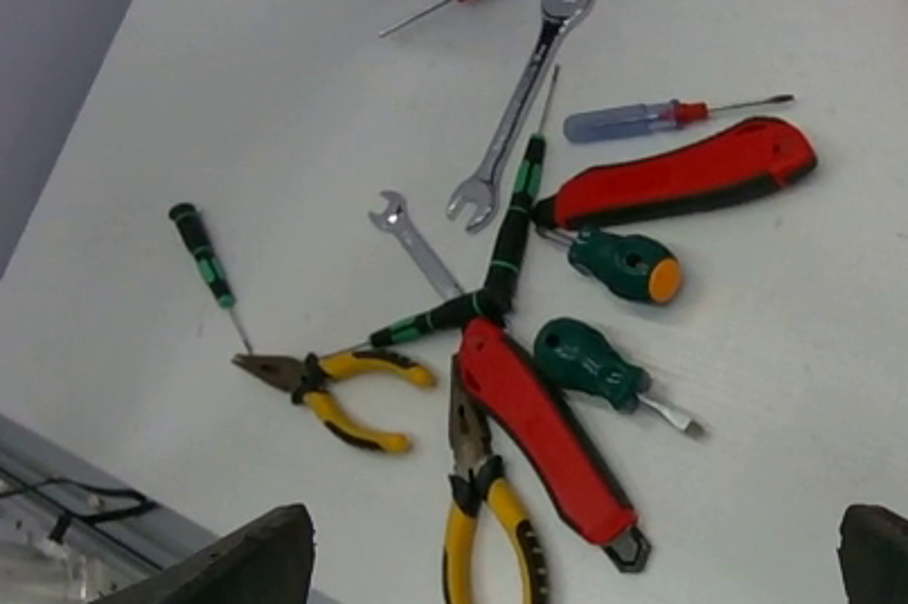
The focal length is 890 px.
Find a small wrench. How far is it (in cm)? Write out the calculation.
Pixel: (474, 192)
Edges: (471, 206), (567, 0)
Size in pixels = √((567 − 471)² + (206 − 0)²) = 227 px
Real size ≈ 14.0 cm
Distance = focal length × real size / size in pixels = 890 × 14.0 / 227 = 54.9 cm
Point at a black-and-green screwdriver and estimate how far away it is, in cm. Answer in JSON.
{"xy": [183, 215], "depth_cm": 62.5}
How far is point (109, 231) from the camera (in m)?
0.68
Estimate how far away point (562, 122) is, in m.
0.52
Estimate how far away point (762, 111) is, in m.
0.46
